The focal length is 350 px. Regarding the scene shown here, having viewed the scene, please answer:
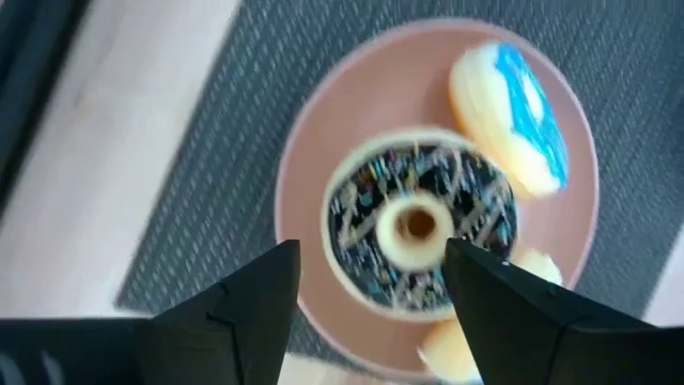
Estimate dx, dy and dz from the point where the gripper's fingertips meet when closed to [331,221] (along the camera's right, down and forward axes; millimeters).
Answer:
(-16, -8, 45)

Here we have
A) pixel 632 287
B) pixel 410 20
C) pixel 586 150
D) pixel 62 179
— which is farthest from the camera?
pixel 632 287

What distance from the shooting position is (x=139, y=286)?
158mm

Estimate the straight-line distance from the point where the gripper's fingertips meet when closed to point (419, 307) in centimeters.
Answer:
6.4

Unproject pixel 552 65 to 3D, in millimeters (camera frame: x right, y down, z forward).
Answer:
(126, -79, 208)

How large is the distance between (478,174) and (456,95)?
0.040 metres

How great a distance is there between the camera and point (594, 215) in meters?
0.214

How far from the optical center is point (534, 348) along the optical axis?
0.211 feet

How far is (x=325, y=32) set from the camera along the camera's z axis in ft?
0.551

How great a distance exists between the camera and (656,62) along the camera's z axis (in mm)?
233

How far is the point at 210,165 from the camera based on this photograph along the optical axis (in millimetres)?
161

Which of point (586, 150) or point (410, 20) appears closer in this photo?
point (410, 20)

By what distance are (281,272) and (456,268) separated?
48 mm

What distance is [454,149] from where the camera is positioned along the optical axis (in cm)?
14.7

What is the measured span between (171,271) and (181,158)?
53 mm

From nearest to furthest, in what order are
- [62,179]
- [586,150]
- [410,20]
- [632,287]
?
[62,179]
[410,20]
[586,150]
[632,287]

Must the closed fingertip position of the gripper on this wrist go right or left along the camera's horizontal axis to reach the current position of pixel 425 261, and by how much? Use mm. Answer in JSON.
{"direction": "right", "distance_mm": 27}

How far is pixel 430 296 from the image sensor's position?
158 mm

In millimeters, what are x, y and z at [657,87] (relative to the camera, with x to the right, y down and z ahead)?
(216, -75, 236)

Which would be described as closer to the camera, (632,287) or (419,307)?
(419,307)

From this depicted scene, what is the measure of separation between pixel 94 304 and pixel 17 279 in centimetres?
3.0

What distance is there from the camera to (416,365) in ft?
0.630

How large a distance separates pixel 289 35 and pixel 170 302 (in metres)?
0.138

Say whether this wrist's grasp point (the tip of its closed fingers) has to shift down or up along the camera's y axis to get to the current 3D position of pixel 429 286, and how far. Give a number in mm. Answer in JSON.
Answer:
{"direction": "down", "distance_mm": 22}

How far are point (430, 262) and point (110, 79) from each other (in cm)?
15.9

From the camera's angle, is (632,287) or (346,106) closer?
(346,106)

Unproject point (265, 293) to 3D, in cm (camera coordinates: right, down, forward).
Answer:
(-1.7, 2.1, 7.3)
